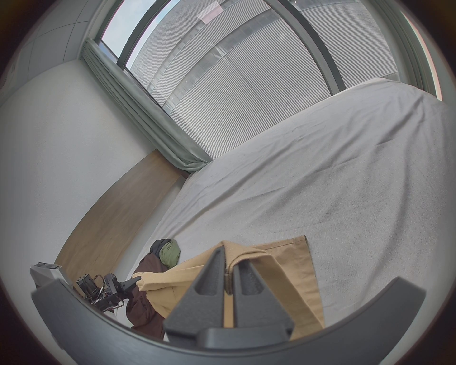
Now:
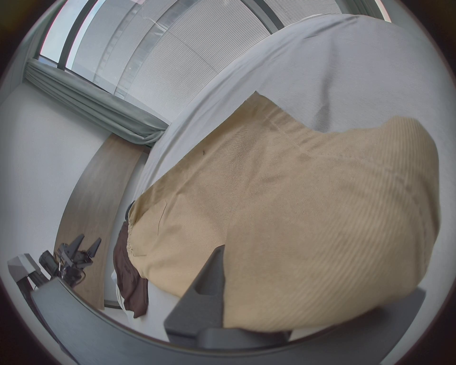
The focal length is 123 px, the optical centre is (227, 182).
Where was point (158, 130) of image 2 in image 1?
[200, 161]
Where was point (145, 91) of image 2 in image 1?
[197, 121]
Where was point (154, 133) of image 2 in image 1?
[196, 162]
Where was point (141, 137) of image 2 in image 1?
[183, 163]
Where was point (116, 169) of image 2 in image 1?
[152, 187]
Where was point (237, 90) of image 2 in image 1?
[299, 195]
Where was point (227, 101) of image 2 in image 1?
[287, 206]
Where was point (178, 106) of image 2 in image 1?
[226, 144]
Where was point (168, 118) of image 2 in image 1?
[213, 152]
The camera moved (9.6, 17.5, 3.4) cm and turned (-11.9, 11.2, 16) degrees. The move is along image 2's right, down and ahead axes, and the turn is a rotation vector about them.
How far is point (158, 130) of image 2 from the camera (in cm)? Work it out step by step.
Match in image 1: (200, 161)
Lens distortion: too large to triangulate
Estimated depth: about 107.6 cm
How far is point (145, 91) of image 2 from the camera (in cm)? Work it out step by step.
Match in image 1: (197, 121)
Lens distortion: too large to triangulate
Estimated depth: about 84.3 cm
